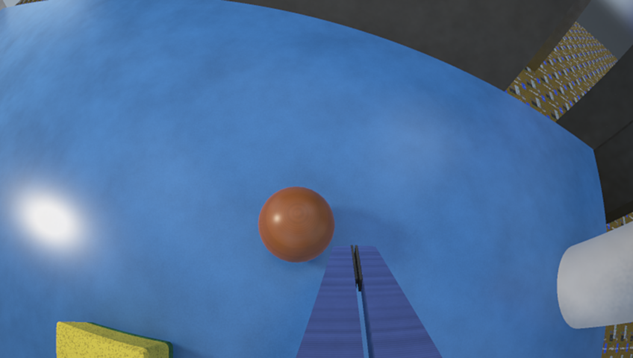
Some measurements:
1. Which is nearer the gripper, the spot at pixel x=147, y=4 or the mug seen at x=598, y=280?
The mug seen at x=598, y=280
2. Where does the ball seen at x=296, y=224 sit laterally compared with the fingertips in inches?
Left by 1 inch
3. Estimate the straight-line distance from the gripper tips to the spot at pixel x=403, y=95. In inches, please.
About 7 inches
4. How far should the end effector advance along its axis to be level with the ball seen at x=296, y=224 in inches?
About 1 inch
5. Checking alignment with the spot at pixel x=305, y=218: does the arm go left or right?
Left
